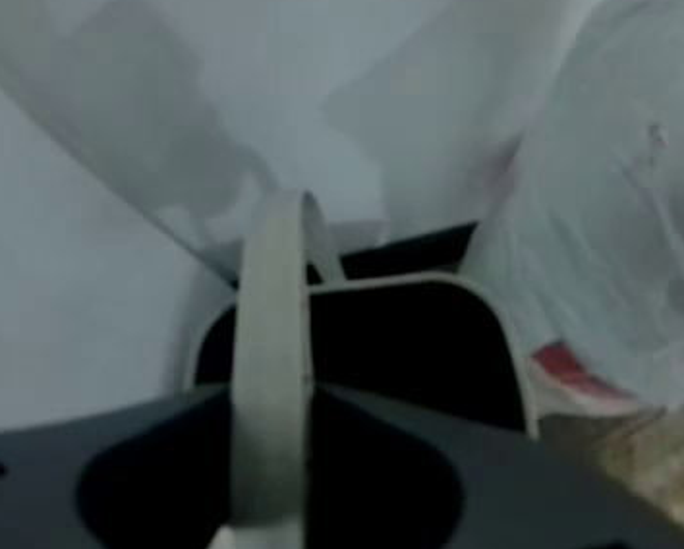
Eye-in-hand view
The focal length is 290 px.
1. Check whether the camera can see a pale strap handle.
Yes.
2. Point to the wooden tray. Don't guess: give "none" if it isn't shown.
none
